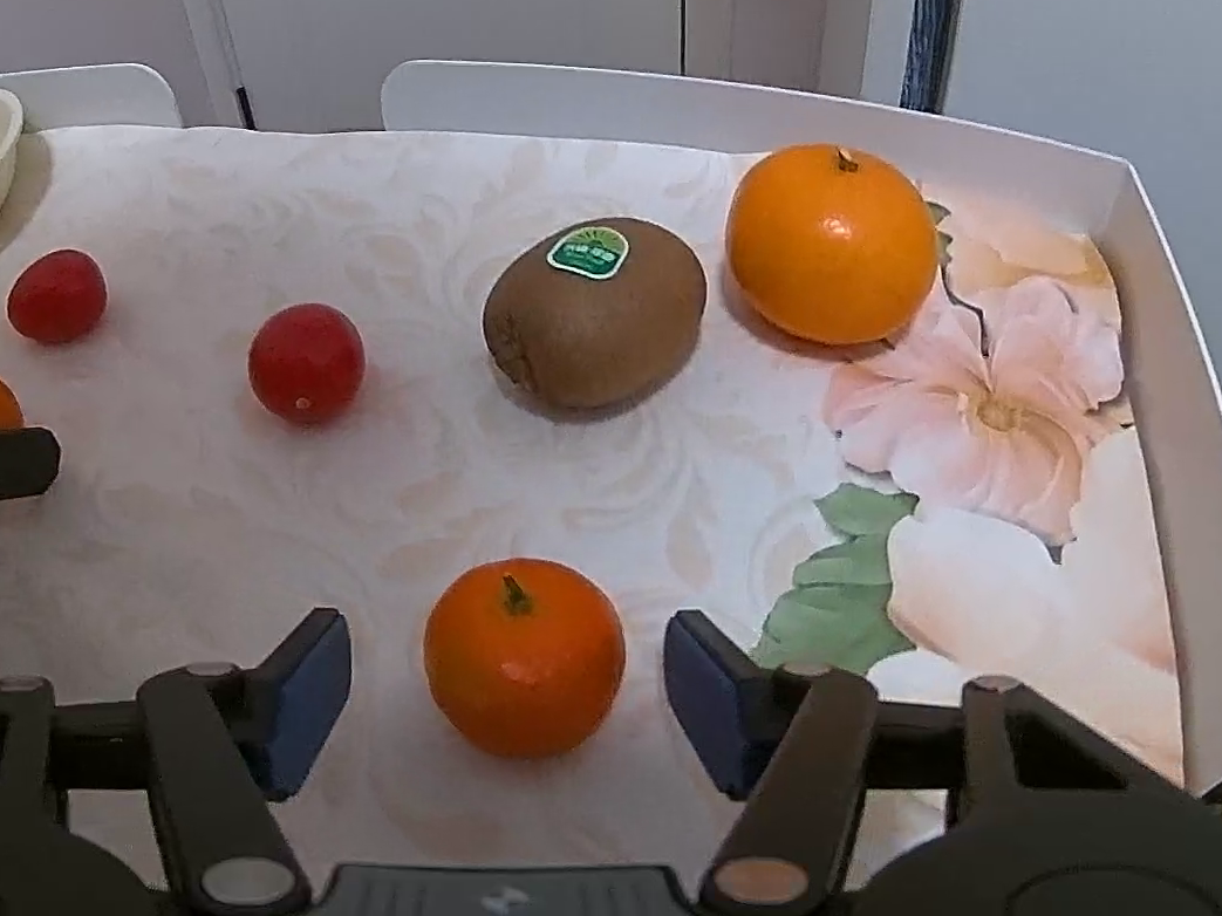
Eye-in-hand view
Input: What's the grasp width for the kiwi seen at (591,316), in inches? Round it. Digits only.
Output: 2
